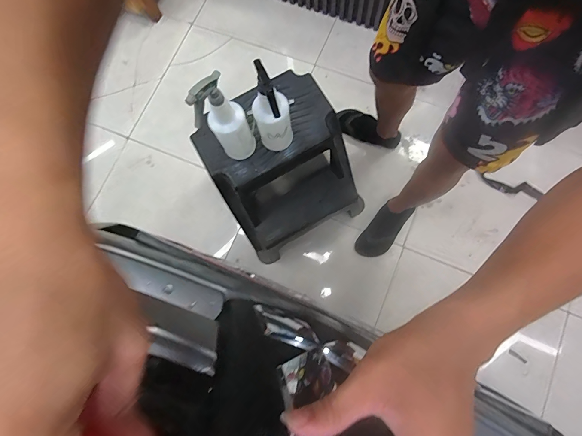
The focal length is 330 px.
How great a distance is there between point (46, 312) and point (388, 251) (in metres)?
1.175

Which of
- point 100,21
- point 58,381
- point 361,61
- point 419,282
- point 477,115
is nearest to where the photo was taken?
point 58,381

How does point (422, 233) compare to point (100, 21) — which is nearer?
point (100, 21)

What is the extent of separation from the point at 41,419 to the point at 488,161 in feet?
2.347

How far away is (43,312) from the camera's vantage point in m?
0.128

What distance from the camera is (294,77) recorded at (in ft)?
3.115

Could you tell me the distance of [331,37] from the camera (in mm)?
1437

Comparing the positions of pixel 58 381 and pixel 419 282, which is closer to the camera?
pixel 58 381

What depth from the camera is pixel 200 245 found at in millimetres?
1401

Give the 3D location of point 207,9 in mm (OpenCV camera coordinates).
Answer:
(-381, -964, 1517)

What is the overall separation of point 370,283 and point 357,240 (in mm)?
162

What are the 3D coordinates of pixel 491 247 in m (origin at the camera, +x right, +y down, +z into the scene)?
(0.735, 0.110, 1.170)

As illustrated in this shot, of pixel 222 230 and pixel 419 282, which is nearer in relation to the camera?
pixel 419 282

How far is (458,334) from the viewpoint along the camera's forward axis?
22.2 cm

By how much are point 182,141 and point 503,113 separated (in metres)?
1.180

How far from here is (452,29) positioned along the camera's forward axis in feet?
1.832

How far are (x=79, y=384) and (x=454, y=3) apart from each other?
0.665 metres

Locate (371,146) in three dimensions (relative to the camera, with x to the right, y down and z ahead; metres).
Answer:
(0.324, -0.283, 1.292)

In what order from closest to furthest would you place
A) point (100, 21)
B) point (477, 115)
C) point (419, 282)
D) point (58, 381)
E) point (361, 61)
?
point (58, 381)
point (100, 21)
point (477, 115)
point (419, 282)
point (361, 61)

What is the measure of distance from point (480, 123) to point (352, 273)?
2.347 ft

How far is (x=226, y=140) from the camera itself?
0.867 m

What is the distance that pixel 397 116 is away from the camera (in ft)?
3.339

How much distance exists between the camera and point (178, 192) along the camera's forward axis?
1.381 meters
